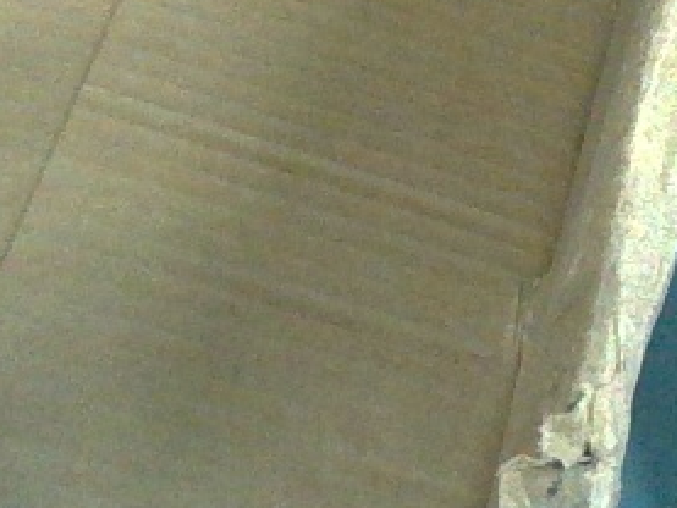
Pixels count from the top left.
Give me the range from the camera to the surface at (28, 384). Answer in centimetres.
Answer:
26.6 centimetres
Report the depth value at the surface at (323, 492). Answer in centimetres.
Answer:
25.7 centimetres
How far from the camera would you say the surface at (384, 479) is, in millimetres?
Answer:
258 millimetres
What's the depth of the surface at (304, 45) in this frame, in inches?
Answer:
12.4 inches
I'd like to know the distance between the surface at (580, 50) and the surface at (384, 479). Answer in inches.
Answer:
6.1 inches
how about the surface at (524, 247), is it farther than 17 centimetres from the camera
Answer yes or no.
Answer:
Yes
